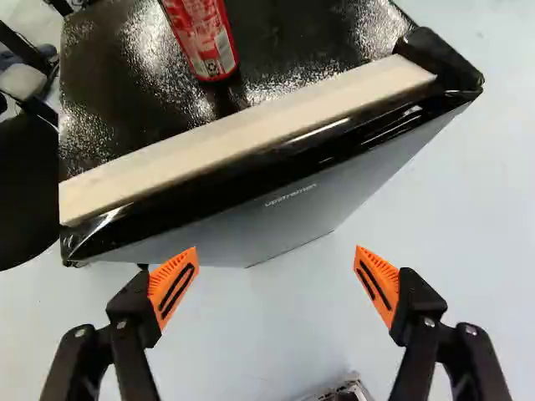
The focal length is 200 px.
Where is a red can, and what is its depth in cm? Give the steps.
Location: (203, 39)
Edge pixels: (179, 43), (229, 30)
Size in pixels = sqrt((229 - 179)**2 + (43 - 30)**2) = 52 px
Real size ~ 5.2 cm
Depth = focal length * real size / size in pixels = 200 * 5.2 / 52 = 20.0 cm
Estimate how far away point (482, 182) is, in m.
0.993
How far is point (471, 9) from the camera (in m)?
1.396
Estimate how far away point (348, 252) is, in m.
0.933
